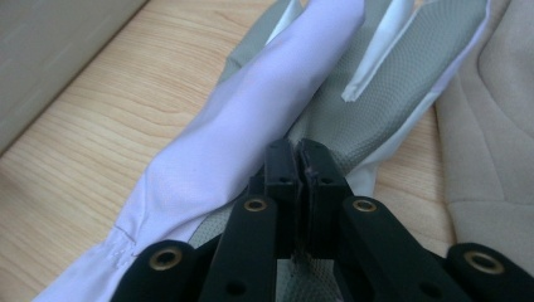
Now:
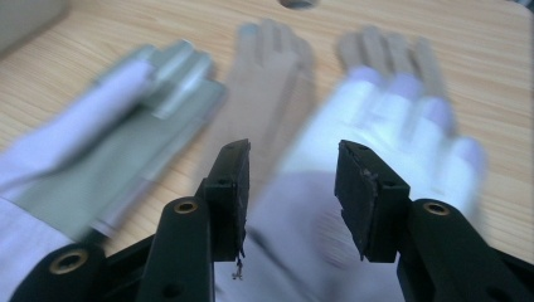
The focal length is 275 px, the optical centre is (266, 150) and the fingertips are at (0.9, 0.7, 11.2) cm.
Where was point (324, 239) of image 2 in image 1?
out of view
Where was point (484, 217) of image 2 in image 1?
out of view
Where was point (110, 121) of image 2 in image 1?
[304, 102]
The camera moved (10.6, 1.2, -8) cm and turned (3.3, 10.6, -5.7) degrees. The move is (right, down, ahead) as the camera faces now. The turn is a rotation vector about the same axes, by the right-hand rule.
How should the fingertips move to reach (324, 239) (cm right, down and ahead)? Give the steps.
In image 1: out of view, so can't triangulate
Depth by eye ≈ 13.7 cm
Right of the camera = (x − centre x) × depth ÷ focal length = (324 − 266) × 13.7 ÷ 275 = 2.9 cm
Down from the camera = (y − centre y) × depth ÷ focal length = (239 − 150) × 13.7 ÷ 275 = 4.4 cm
From the fingertips = (right, down, depth) − fingertips = (2.9, 4.4, 13.7) − (0.9, 0.7, 11.2) = (2.0, 3.7, 2.5) cm
Between the fingers? no
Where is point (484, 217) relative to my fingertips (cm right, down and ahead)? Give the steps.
In image 1: out of view, so can't triangulate
Depth by eye ≈ 18.5 cm
Right of the camera = (x − centre x) × depth ÷ focal length = (484 − 266) × 18.5 ÷ 275 = 14.7 cm
Down from the camera = (y − centre y) × depth ÷ focal length = (217 − 150) × 18.5 ÷ 275 = 4.5 cm
From the fingertips = (right, down, depth) − fingertips = (14.7, 4.5, 18.5) − (0.9, 0.7, 11.2) = (13.8, 3.8, 7.3) cm
Between the fingers? no
